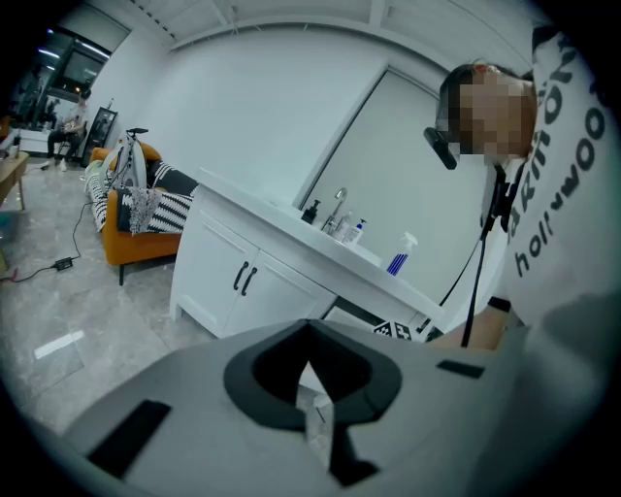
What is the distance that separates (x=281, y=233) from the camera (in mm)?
435

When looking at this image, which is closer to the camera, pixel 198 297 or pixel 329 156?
pixel 198 297

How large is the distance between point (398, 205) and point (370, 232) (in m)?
0.30

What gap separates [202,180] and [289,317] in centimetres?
57.5

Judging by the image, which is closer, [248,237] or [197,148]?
[248,237]

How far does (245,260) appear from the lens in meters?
0.47

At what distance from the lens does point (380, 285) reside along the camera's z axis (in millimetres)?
394

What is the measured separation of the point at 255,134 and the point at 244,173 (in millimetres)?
302

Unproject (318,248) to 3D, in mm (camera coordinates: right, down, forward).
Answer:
(25, 2, 400)

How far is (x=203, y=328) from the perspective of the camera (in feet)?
2.19

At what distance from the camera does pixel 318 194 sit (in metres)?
1.03

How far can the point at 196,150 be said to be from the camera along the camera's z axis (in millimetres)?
931

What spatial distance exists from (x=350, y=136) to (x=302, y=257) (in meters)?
1.07

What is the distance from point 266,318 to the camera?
1.631 feet

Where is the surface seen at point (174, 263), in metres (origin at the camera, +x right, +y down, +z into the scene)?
(-1.056, 0.119, 0.898)

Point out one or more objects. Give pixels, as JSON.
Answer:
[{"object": "orange sofa", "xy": [136, 233]}]

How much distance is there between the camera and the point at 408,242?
0.68m

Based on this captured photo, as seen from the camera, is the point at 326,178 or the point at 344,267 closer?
the point at 344,267
